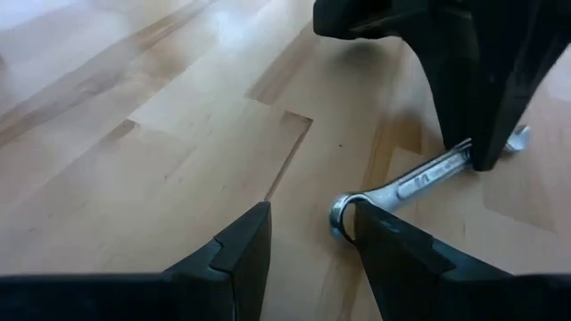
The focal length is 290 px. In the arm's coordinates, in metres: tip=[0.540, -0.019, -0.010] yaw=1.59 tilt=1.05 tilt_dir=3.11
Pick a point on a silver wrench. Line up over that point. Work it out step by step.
Silver wrench: at (419, 182)
Where the gripper would land: (312, 222)
Error right in the picture: about 0.048 m
Error up in the picture: about 0.019 m
Picture right, in the arm's axes = (cos(yaw), sin(yaw)) = (cos(1.59), sin(1.59)) = (-0.019, 1.000)
Picture up, in the arm's axes = (-sin(yaw), cos(yaw)) = (-1.000, -0.019)
Move = error right * picture right + error up * picture up = 0.048 * (-0.019, 1.000) + 0.019 * (-1.000, -0.019) = (-0.020, 0.048) m
Target = tip + move = (0.540, -0.019) + (-0.020, 0.048) = (0.520, 0.029) m
Length of the move = sqrt((-0.020)^2 + 0.048^2) = 0.052 m
Already lined up (within 0.02 m)? 0.052 >= 0.02, so no
